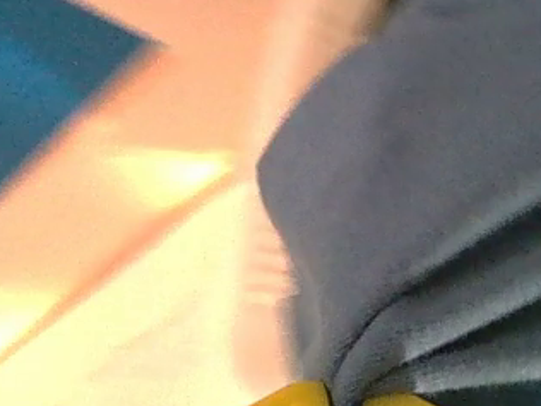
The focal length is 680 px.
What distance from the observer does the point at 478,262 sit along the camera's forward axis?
10.1 centimetres

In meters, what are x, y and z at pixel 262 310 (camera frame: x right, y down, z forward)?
(-0.004, 0.074, 0.472)

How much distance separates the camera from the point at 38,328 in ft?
1.997

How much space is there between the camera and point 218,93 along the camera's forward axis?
0.432m

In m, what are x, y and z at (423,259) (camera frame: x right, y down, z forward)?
(0.023, 0.009, 0.100)

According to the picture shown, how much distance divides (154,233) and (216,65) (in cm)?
18.2

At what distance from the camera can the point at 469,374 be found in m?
0.089

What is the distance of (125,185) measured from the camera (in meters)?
0.485

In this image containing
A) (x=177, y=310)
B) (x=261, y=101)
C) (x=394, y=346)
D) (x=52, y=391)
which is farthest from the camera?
(x=52, y=391)

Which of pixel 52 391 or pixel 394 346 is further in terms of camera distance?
pixel 52 391

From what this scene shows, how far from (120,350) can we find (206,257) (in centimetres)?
10.9

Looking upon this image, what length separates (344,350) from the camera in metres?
0.097

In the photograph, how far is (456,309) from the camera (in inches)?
3.61

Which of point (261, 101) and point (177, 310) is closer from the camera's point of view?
point (261, 101)

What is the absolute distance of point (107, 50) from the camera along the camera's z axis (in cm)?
37.1

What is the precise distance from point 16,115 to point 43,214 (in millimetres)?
106

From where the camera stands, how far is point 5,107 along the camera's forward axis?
0.385 meters

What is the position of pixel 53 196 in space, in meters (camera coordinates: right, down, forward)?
(-0.144, -0.005, 0.469)

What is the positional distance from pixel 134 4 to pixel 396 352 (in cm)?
30.0

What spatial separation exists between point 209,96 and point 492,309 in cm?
35.7

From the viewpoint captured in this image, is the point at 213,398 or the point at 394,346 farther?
the point at 213,398

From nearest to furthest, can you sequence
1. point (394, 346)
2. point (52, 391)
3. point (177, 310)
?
1. point (394, 346)
2. point (177, 310)
3. point (52, 391)
